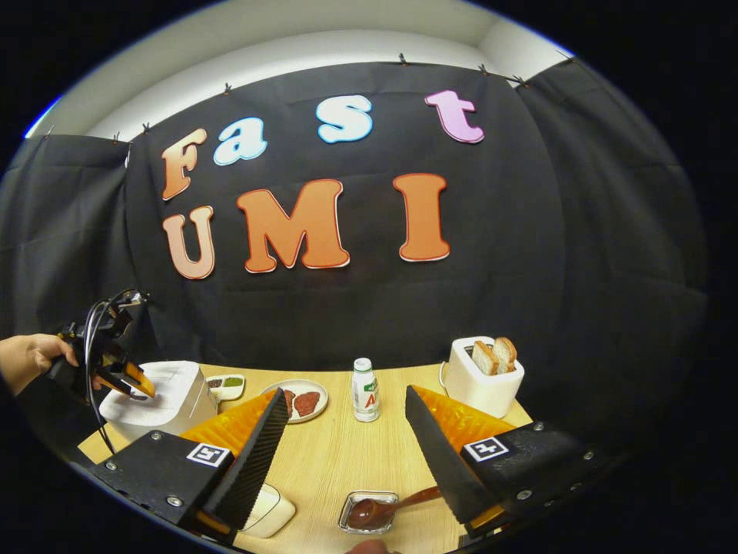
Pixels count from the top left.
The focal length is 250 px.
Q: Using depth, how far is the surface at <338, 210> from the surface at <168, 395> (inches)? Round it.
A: 29 inches.
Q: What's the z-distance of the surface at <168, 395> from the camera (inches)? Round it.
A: 13 inches.
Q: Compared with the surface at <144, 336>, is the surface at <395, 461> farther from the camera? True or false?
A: False.
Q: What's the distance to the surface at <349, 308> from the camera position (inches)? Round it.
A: 31 inches.
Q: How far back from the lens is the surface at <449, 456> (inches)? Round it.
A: 3 inches.
